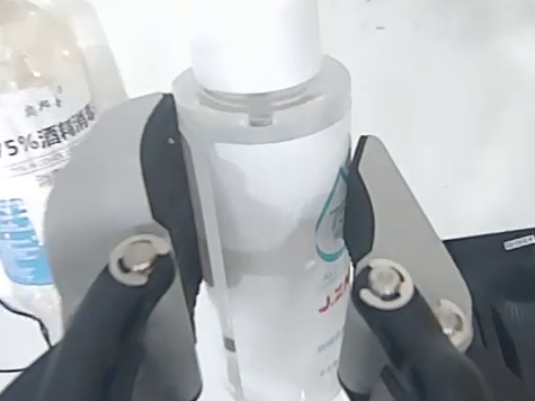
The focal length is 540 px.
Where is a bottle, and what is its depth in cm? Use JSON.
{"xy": [260, 98], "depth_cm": 10.4}
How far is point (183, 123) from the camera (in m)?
0.113
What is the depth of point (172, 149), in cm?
12.0
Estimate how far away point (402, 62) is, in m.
0.246
